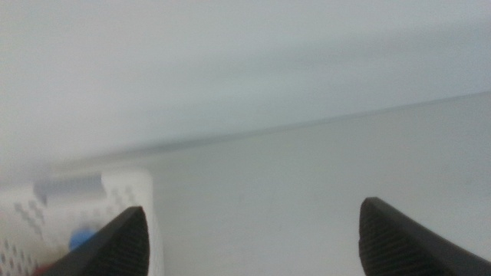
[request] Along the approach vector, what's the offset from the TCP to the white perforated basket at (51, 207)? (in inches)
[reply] Moving straight along its axis, the tool tip reaches the level of the white perforated basket at (51, 207) after 10.2 inches.
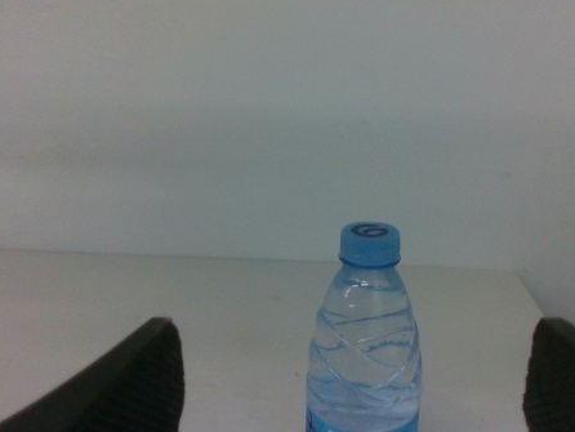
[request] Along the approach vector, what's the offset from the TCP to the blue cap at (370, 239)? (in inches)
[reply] Moving straight along its axis, the tool tip reaches the level of the blue cap at (370, 239) after 6.8 inches.
